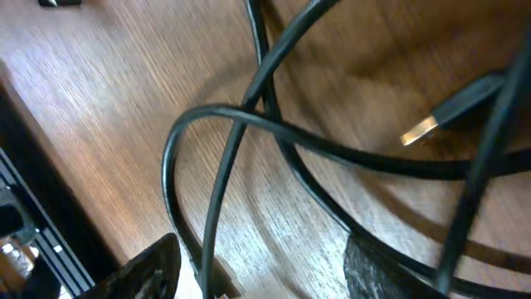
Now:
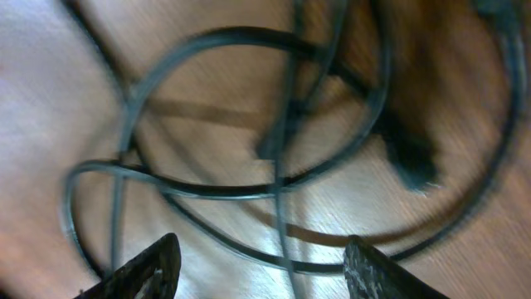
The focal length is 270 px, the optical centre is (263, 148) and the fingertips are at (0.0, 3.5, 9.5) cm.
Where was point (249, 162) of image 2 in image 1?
[397, 133]
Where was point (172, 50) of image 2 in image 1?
out of view
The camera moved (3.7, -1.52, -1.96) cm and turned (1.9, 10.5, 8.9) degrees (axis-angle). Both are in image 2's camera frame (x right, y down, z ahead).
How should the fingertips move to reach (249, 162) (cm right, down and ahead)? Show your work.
Same point in image 1: (397, 133)
Lens distortion: small
With the camera's turn undone = (397, 133) rotated by (-1.9, -10.5, -8.9) degrees = (337, 127)
Parallax in x = 337 − 249 = 88 px
Pixels from centre = 337 − 263 = 74 px
Depth = (focal length × move right − pixels from centre × move ahead) / parallax = (270 × 3.7 − 74 × (-1.96)) / 88 = (999 − (-145.04)) / 88 = 1144.04 / 88 = 13.0 cm
Right of the camera = (x − centre x) × depth / focal length = (249 − 263) × 13.0 / 270 = -0.7 cm
Down from the camera = (y − centre y) × depth / focal length = (162 − 148) × 13.0 / 270 = 0.7 cm
Offset = (right, down, depth) − fingertips = (-0.7, 0.7, 13.0) − (0.0, 3.5, 9.5) = (-0.7, -2.8, 3.5) cm
Would closing now pinch that exact spot? no
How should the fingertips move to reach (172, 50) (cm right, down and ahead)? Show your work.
Same point in image 1: out of view, so can't triangulate
Depth ≈ 11.9 cm
Right of the camera = (x − centre x) × depth / focal length = (172 − 263) × 11.9 / 270 = -4.0 cm
Down from the camera = (y − centre y) × depth / focal length = (50 − 148) × 11.9 / 270 = -4.3 cm
Offset = (right, down, depth) − fingertips = (-4.0, -4.3, 11.9) − (0.0, 3.5, 9.5) = (-4.0, -7.8, 2.4) cm
Would closing now pinch that exact spot? no
